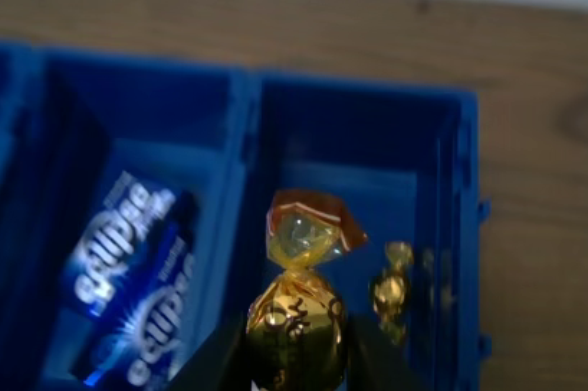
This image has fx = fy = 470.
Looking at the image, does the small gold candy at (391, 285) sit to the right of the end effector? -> yes
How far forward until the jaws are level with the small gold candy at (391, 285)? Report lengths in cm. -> 10.8
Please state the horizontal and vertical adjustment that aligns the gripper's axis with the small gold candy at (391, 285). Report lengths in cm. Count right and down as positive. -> [4.1, 8.8]
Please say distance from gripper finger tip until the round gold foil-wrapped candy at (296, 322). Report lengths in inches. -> 0.6
